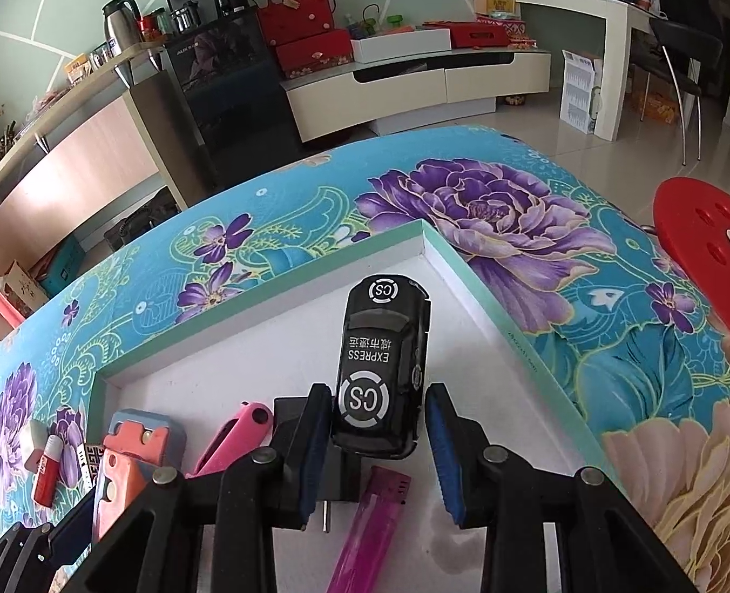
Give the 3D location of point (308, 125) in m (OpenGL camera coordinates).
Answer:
(-0.220, 0.662, -1.145)

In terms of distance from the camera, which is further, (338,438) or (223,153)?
(223,153)

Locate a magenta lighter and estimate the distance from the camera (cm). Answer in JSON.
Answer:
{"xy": [366, 542], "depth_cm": 12.1}

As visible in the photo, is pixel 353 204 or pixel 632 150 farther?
pixel 632 150

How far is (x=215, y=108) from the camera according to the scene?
3.101ft

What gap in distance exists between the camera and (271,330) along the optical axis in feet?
0.741

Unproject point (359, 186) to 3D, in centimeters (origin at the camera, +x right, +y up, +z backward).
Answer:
(-0.5, 10.8, -31.1)

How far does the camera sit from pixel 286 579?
0.395 feet

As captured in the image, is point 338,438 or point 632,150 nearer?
point 338,438

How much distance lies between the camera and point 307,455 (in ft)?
0.264

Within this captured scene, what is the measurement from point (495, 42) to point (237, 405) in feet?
5.725

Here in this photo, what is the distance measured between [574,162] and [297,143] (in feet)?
3.627

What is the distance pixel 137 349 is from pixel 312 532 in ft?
0.599

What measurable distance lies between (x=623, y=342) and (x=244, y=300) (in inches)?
9.91

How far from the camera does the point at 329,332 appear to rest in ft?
0.705

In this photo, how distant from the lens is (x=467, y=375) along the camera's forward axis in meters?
0.176

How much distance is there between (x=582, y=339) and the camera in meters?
0.169

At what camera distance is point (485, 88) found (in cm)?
123.2

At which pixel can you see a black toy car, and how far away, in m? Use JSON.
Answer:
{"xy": [382, 358], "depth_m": 0.108}
